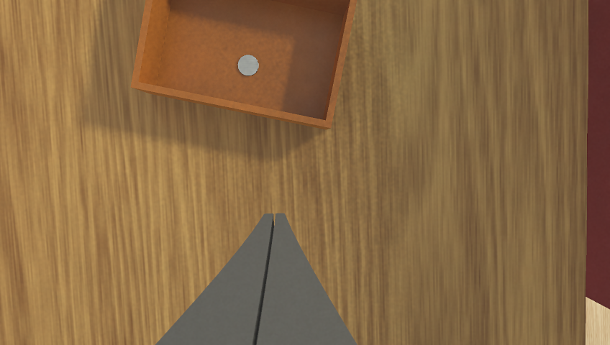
How far does the spot at pixel (337, 45) sit from the coin near (248, 65)?
Approximately 0.088 m
What is the true 3D distance from the tray near (239, 29) to the spot at pixel (196, 182)?
Approximately 0.154 m
I want to know how far the spot at pixel (509, 180) is from the spot at pixel (114, 117).
Approximately 0.396 m
What's the depth to the tray near (239, 29)?
Approximately 0.411 m
Let me know the depth of the spot at pixel (337, 45).
Approximately 0.414 m
Has the coin near (248, 65) got more than 0.9 m of space between it and the camera?
Nope
Check whether the distance from the camera to the spot at pixel (227, 202) is below 0.18 m.
Nope
From where this photo was taken, how far away is the spot at pixel (39, 138)?
Approximately 0.415 m
